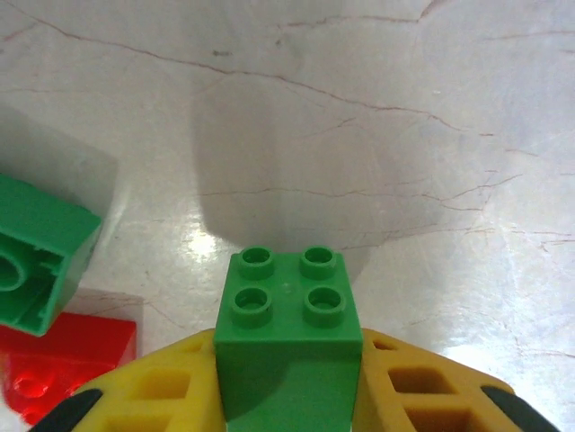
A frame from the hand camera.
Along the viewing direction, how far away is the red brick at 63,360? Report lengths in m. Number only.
0.109
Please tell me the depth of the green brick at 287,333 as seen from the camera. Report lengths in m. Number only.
0.074
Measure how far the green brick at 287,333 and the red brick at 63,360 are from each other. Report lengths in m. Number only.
0.080
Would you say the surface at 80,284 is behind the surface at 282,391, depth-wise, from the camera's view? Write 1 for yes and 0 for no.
1
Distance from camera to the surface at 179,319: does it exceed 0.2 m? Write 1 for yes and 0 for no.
0
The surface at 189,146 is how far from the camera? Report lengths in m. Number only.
0.097
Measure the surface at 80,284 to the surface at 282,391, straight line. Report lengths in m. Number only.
0.081
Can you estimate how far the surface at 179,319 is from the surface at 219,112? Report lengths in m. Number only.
0.075
